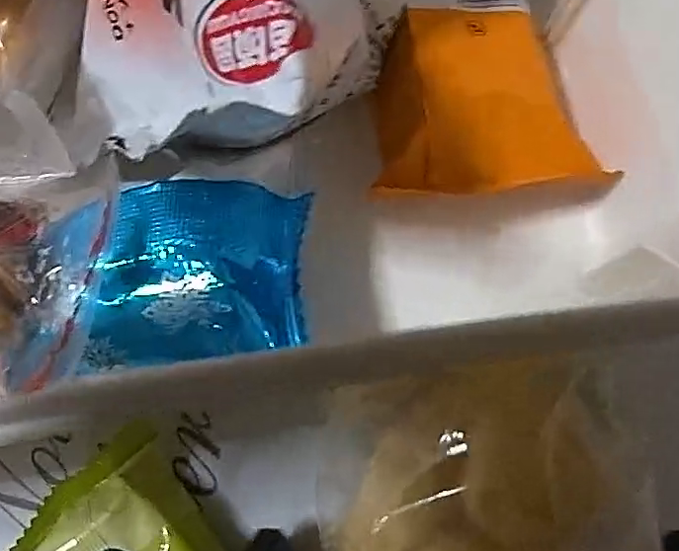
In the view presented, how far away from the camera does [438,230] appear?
0.404 ft

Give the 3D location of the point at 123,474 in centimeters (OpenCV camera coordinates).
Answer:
(-4.4, 3.7, 11.0)

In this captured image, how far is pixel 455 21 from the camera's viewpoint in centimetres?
12.1

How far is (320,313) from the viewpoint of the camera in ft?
0.396

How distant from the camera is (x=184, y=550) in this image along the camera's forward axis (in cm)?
10.7

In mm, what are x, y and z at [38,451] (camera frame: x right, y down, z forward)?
(-68, 35, 119)

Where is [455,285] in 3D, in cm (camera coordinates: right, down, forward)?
(2.3, 0.2, 12.1)

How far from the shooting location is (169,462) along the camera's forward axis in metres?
0.115

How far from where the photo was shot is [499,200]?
0.123 meters

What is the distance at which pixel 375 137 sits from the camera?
129mm

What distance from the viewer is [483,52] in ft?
0.390

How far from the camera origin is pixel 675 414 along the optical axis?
0.387 feet
